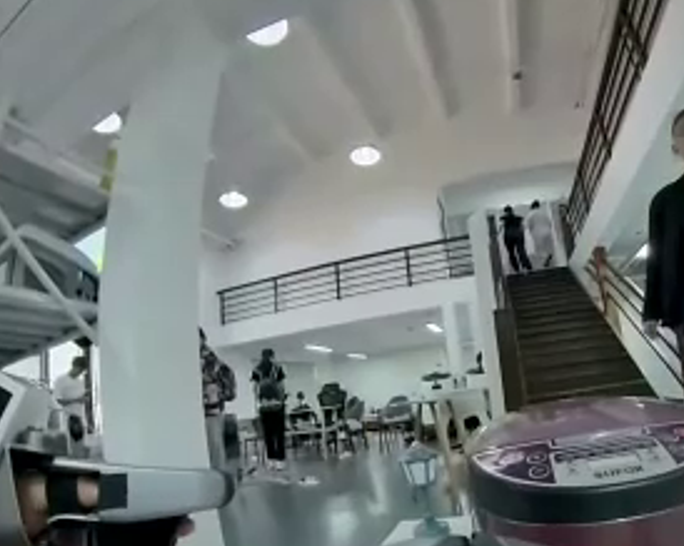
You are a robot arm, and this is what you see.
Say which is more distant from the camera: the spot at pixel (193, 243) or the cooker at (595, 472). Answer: The spot at pixel (193, 243).
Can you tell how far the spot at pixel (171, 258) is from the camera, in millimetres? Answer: Around 1335 mm.
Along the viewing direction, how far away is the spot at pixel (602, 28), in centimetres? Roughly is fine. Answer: Around 485 cm.
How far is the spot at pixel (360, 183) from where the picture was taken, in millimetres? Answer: Around 8427 mm.
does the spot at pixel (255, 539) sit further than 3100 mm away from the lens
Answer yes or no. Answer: No.
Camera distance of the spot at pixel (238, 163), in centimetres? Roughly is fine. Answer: Around 876 cm.
